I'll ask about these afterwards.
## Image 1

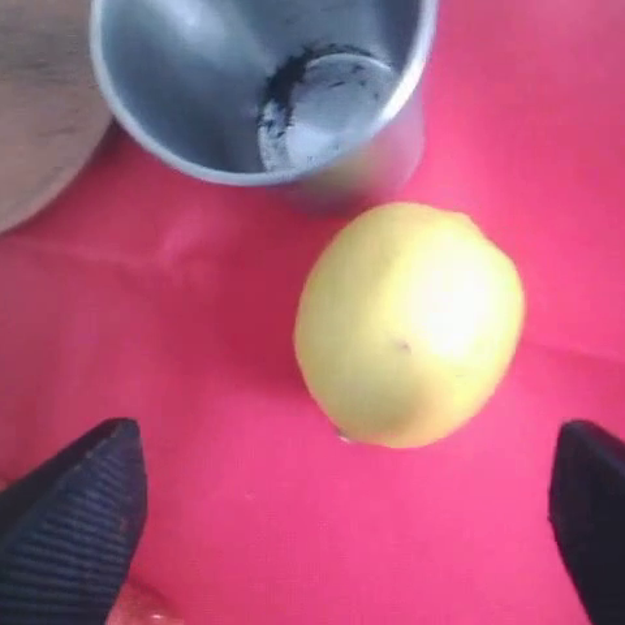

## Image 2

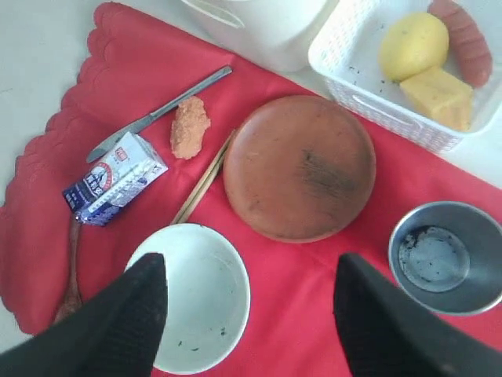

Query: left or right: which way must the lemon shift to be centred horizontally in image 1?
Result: left
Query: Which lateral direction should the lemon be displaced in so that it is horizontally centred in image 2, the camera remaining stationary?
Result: left
